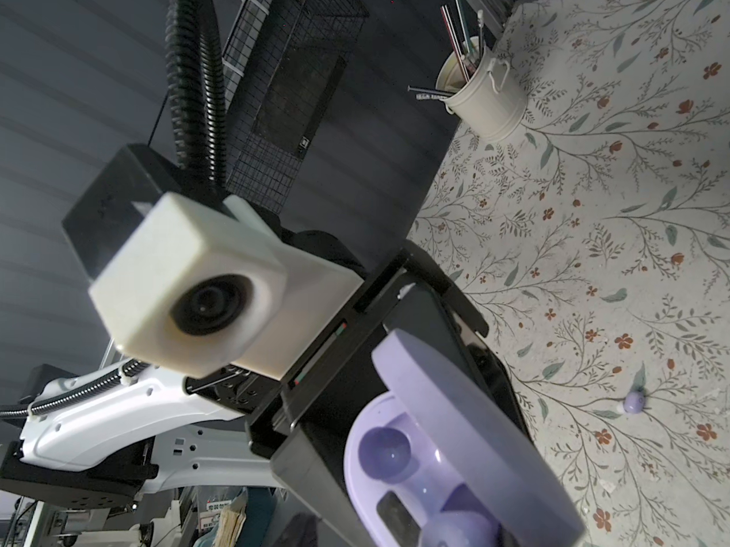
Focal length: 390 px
Operator: If one arm comes in from the left edge of the photo and another from the right, which arm is nearer to the lid, right or left? Format: JSON
Robot: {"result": "right"}
Operator: If you stood in front of the camera looking at it, would the lid be on your right? Format: JSON
Robot: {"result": "no"}
